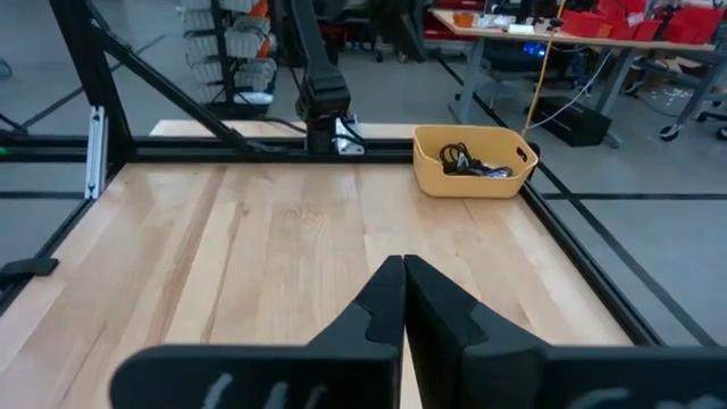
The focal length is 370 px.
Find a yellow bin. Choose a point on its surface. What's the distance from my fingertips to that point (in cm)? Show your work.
Where the fingertips would meet: pixel (400, 268), depth ~ 10.9 cm
Yellow bin: pixel (495, 143), depth ~ 69.8 cm
Forward = object depth - fingertip depth = 69.8 - 10.9 = 58.9 cm
Right of the fingertips ~ 23.9 cm
Down from the fingertips ~ -13.7 cm
Total distance = sqrt(forward**2 + right**2 + down**2) = sqrt(58.9**2 + 23.9**2 + (-13.7)**2) = 65.0 cm
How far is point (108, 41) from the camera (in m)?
0.543
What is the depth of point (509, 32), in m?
2.247
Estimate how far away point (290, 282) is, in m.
0.466
